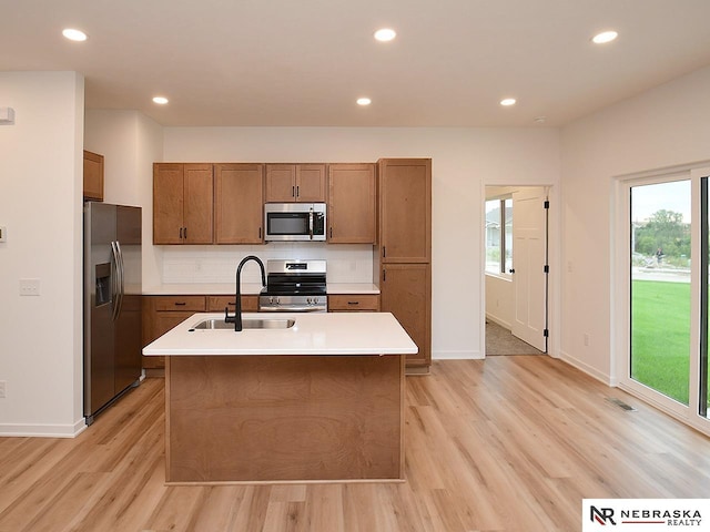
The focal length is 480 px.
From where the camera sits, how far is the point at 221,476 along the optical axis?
2.70 metres

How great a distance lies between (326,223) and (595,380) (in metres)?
3.09

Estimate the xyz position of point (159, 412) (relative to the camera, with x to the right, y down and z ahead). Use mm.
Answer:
(-1563, 1173, 3830)

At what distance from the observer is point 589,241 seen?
4.88 m

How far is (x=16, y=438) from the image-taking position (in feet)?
11.1

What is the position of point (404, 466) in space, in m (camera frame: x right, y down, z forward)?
(0.29, 1.17, 2.79)

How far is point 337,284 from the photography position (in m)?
5.32

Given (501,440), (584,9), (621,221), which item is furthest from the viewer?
(621,221)

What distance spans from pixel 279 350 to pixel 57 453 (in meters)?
1.91

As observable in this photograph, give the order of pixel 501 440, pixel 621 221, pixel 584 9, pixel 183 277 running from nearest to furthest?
pixel 584 9
pixel 501 440
pixel 621 221
pixel 183 277

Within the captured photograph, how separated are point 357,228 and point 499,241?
3.69 metres

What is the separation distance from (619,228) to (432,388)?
7.52ft

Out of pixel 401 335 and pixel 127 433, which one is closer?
pixel 401 335

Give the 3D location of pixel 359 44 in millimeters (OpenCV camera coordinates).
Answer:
(32, -1419, 3076)

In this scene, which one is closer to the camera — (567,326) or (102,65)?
(102,65)

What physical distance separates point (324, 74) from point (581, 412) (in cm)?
332

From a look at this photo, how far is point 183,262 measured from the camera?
17.5 feet

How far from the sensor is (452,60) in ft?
10.9

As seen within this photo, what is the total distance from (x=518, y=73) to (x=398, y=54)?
1002 mm

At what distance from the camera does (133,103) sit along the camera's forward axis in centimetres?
443

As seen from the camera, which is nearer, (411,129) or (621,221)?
(621,221)

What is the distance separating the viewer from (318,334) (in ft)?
8.84

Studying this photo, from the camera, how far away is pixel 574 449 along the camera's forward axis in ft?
10.3
